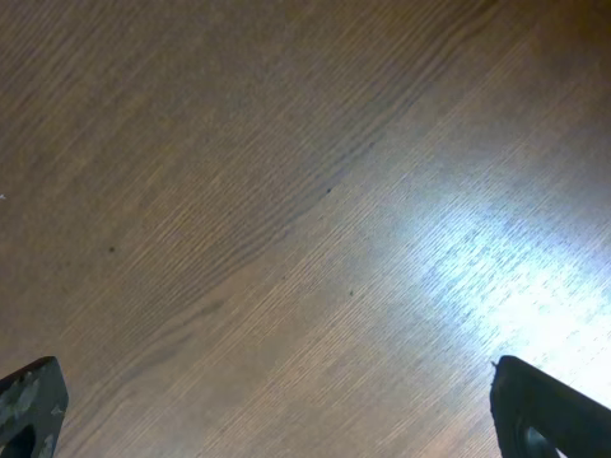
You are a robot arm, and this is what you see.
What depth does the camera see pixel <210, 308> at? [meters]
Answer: Around 0.298 meters.
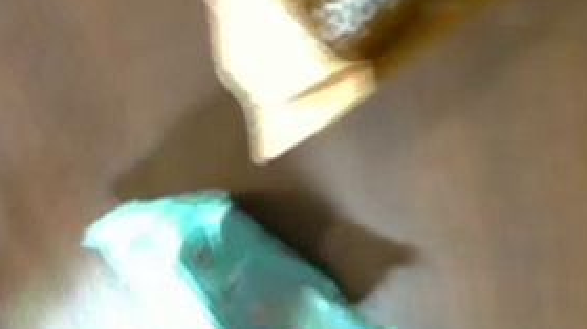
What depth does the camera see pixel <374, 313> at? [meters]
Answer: Around 0.300 meters.
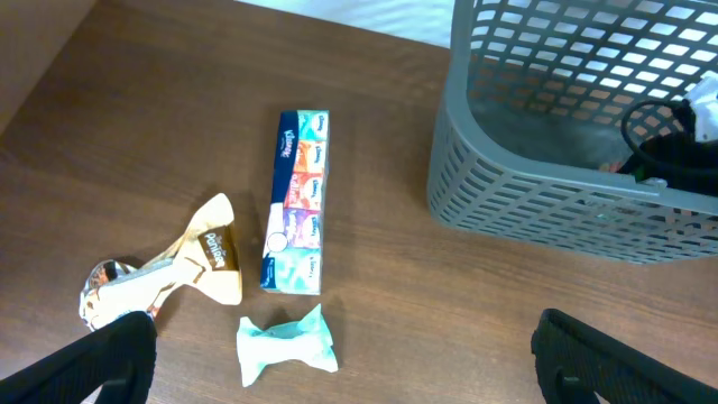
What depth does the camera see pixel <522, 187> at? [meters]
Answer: Around 0.329 meters.
